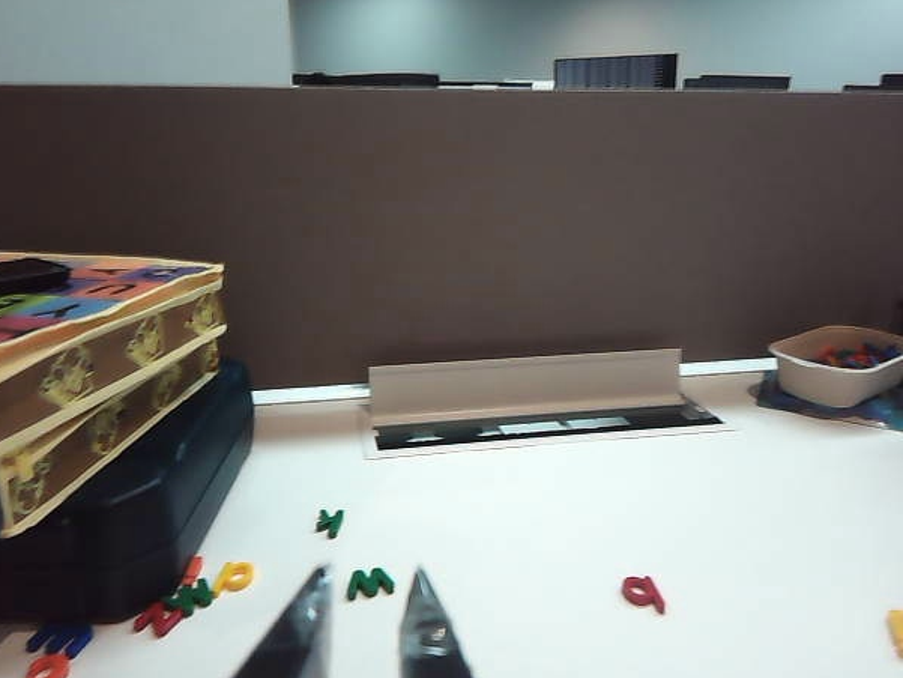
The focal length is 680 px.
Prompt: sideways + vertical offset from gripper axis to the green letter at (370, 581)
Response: left by 3.8 cm, down by 30.6 cm

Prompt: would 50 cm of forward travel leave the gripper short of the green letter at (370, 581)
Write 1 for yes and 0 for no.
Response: 0

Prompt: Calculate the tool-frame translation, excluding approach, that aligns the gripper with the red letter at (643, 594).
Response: right by 14.8 cm, down by 30.5 cm

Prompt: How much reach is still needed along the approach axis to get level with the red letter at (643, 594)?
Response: roughly 25.3 cm

